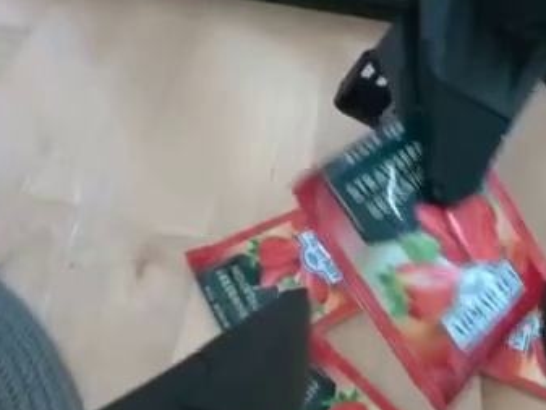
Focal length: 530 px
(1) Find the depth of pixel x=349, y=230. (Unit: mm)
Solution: 140 mm.
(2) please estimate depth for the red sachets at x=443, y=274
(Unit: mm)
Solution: 140 mm.
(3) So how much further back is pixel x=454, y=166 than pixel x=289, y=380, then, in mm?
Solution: 59 mm.
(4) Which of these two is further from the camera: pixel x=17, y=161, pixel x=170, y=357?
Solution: Pixel x=17, y=161.
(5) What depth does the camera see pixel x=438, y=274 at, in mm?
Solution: 140 mm.
